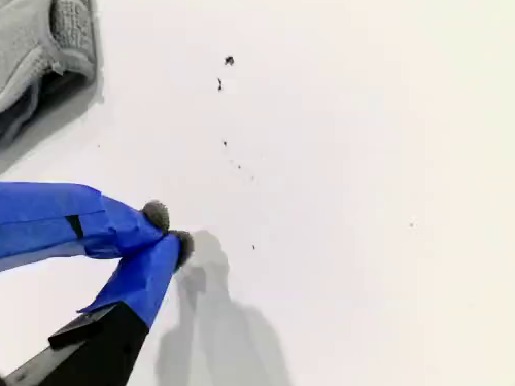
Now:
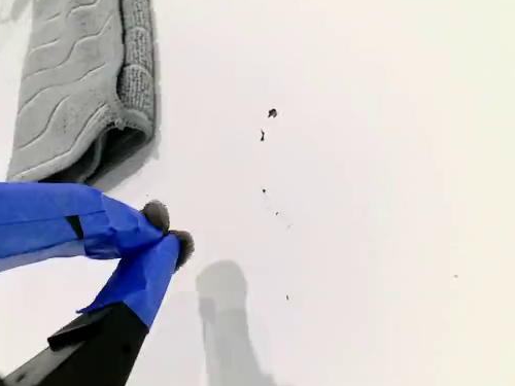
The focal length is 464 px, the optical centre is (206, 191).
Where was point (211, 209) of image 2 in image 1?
[167, 161]
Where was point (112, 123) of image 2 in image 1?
[49, 67]
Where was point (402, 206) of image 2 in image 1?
[362, 163]
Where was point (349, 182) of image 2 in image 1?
[310, 137]
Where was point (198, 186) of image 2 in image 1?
[151, 136]
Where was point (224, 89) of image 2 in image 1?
[173, 28]
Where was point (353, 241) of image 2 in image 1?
[315, 197]
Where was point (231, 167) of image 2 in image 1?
[186, 116]
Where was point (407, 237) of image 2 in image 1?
[367, 194]
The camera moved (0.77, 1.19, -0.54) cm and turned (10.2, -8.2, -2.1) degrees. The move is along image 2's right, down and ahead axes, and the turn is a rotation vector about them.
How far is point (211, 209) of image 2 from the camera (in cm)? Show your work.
Same point in image 1: (167, 161)
Lens distortion: small
Without the rotation = (167, 161) rotated by (-10.2, 8.2, 2.1) degrees = (233, 244)
Shift in y = 244 − 209 = 35 px
Pixels from centre = 244 − 191 = 53 px
Depth = (focal length × move down − pixels from centre × move ahead) / shift = (464 × 1.19 − 53 × (-0.54)) / 35 = (552.16 − (-28.62)) / 35 = 580.78 / 35 = 16.6 cm
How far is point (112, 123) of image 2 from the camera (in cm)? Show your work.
Same point in image 1: (49, 67)
Lens distortion: small
Without the rotation = (49, 67) rotated by (-10.2, 8.2, 2.1) degrees = (127, 151)
Shift in y = 151 − 123 = 28 px
Pixels from centre = 151 − 191 = -40 px
Depth = (focal length × move down − pixels from centre × move ahead) / shift = (464 × 1.19 − (-40) × (-0.54)) / 28 = (552.16 − 21.6) / 28 = 530.56 / 28 = 18.9 cm
